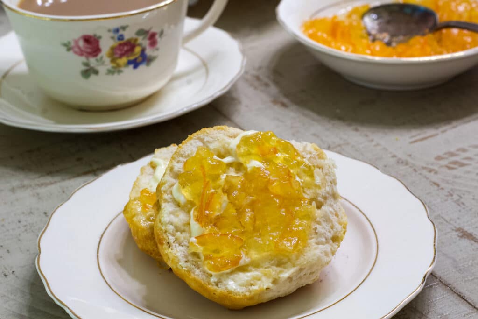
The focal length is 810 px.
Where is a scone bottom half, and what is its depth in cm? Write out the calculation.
Position in the image: (247, 215)
Edge pixels: (160, 209), (345, 221)
Size in the image = √((345 - 160)² + (221 - 209)²) = 185 px
Real size ≈ 7.0 cm
Depth = focal length × real size / size in the image = 810 × 7.0 / 185 = 30.6 cm
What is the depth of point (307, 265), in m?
0.298
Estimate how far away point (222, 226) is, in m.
0.303
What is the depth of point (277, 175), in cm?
30.6
